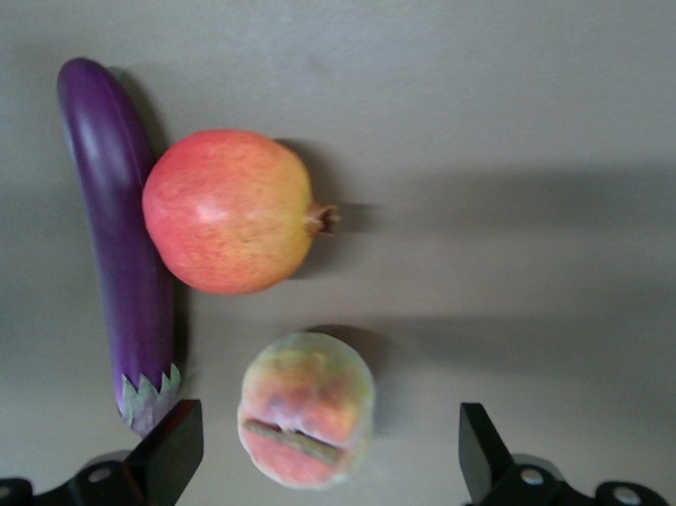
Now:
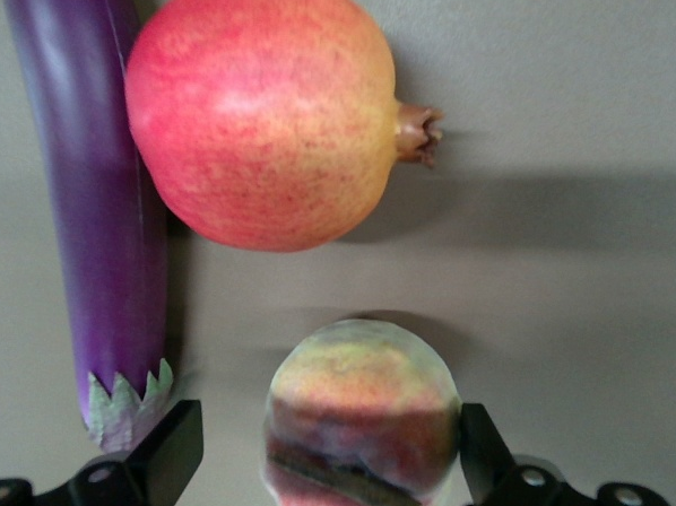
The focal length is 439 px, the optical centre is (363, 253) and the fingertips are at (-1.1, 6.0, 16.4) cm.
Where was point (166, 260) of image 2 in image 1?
[172, 296]
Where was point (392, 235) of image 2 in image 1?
[326, 274]
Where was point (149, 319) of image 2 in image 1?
[162, 336]
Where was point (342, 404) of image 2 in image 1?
[283, 389]
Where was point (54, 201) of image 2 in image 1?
[98, 262]
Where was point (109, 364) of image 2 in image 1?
[135, 368]
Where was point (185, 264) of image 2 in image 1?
[187, 298]
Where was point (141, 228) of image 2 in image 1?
[154, 276]
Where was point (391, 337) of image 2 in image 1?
[320, 344]
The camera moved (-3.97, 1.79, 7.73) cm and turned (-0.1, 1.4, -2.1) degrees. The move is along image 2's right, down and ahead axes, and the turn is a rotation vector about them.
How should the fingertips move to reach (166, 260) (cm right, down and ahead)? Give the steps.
In image 1: (172, 296)
Lens distortion: small
Without the rotation = (172, 296) rotated by (0.1, -1.4, 2.1) degrees = (158, 288)
Shift in y = 288 - 260 = 28 px
Pixels from centre = 288 - 253 = 35 px
Depth = (focal length * move down - pixels from centre * move ahead) / shift = (439 * 1.79 - 35 * 7.73) / 28 = (785.81 - 270.55) / 28 = 515.26 / 28 = 18.4 cm
Right of the camera = (x - centre x) * depth / focal length = (166 - 363) * 18.4 / 439 = -8.3 cm
Down from the camera = (y - centre y) * depth / focal length = (260 - 253) * 18.4 / 439 = 0.3 cm
Offset = (right, down, depth) - fingertips = (-8.3, 0.3, 18.4) - (-1.1, 6.0, 16.4) = (-7.2, -5.7, 2.0) cm
Between the fingers? no
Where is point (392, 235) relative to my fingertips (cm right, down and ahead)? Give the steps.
In image 1: (326, 274)
Lens distortion: small
Without the rotation = (326, 274) rotated by (0.1, -1.4, 2.1) degrees = (314, 272)
Shift in x = 314 - 392 = -78 px
Pixels from centre = 314 - 363 = -49 px
Depth = (focal length * move right - pixels from centre * move ahead) / shift = (439 * (-3.97) - (-49) * 7.73) / (-78) = (-1742.83 - (-378.77)) / (-78) = -1364.06 / (-78) = 17.5 cm
Right of the camera = (x - centre x) * depth / focal length = (392 - 363) * 17.5 / 439 = 1.2 cm
Down from the camera = (y - centre y) * depth / focal length = (235 - 253) * 17.5 / 439 = -0.7 cm
Offset = (right, down, depth) - fingertips = (1.2, -0.7, 17.5) - (-1.1, 6.0, 16.4) = (2.3, -6.7, 1.1) cm
Between the fingers? no
